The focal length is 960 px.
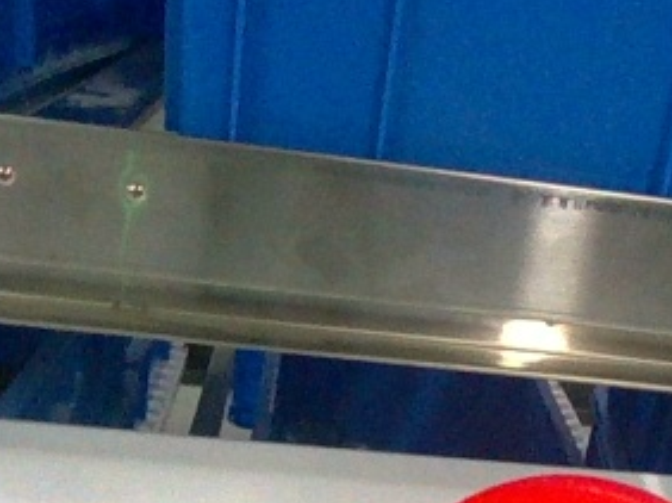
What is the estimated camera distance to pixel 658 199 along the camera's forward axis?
0.431 m

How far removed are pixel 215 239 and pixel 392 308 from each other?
87 mm

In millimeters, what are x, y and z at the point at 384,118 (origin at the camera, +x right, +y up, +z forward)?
(22, 58, 423)

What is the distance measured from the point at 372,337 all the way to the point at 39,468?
186 mm

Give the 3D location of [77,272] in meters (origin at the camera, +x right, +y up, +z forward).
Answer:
(-0.117, -0.011, 0.442)

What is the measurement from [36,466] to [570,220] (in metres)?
0.293

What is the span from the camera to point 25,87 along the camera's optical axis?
565 millimetres

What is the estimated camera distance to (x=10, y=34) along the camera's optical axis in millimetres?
538

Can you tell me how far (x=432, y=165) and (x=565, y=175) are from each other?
2.48 inches

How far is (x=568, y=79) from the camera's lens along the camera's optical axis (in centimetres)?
42.3

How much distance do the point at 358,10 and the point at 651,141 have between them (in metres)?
0.144

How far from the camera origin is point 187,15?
1.376 ft

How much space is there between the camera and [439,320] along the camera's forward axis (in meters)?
0.451

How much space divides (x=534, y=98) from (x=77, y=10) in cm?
35.4

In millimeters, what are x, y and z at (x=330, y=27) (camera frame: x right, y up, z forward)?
(-2, 94, 417)

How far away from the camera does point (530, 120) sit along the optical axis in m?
0.429

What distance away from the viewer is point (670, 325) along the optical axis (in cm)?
45.5

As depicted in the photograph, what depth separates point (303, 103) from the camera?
1.405 feet
